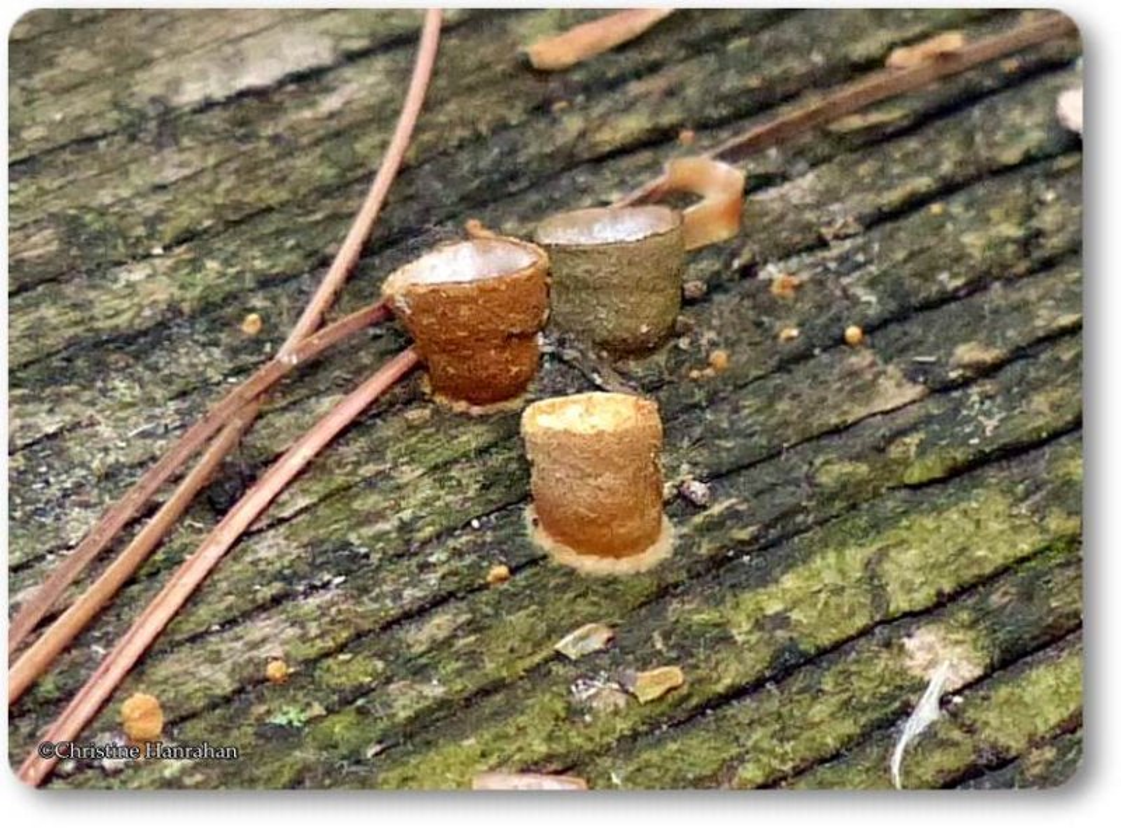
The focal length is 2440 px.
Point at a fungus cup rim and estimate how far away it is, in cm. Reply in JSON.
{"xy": [465, 265], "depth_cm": 10.4}
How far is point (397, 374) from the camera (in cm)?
10.6
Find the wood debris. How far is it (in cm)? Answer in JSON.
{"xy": [593, 38], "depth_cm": 11.0}
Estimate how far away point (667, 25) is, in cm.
11.0
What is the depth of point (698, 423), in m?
0.10
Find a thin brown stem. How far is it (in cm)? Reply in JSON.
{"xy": [872, 94], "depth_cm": 11.0}
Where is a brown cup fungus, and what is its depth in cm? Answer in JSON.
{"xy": [597, 482], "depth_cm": 10.1}
